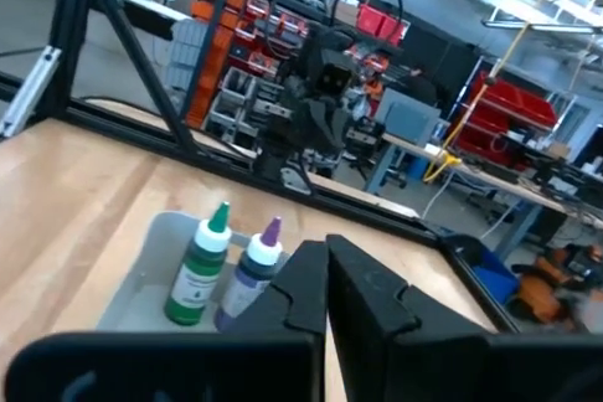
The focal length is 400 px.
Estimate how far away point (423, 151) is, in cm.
235.5
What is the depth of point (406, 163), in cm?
437.5
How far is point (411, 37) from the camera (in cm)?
460.2
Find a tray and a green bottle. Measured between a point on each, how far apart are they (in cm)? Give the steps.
Tray: pixel (133, 314), depth ~ 34.2 cm
Green bottle: pixel (205, 253), depth ~ 32.7 cm
Gap in the image plane ~ 8.5 cm
Depth gap = 34.2 - 32.7 = 1.5 cm
Distance = sqrt(gap in the image plane**2 + depth gap**2) = sqrt(8.5**2 + 1.5**2) = 8.6 cm
